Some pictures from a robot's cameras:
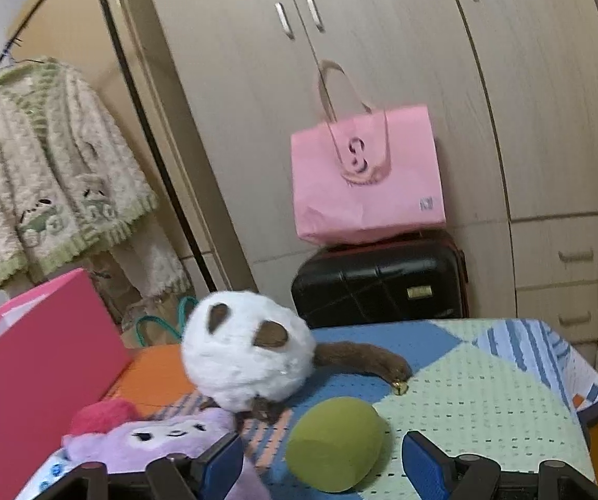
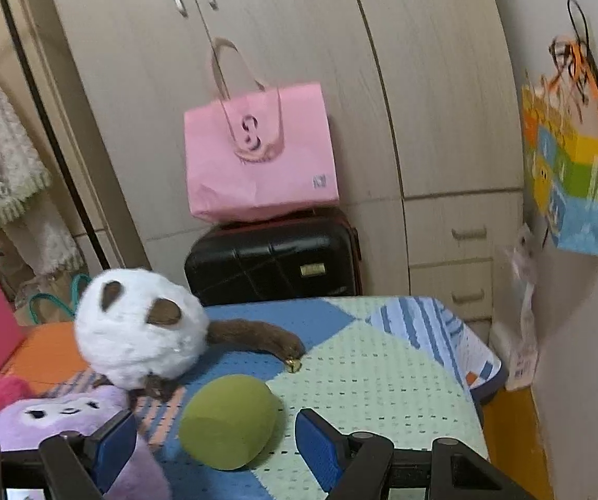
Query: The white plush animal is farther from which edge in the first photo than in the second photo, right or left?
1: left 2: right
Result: 1
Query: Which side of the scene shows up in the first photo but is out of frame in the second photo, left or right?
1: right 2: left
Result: 2
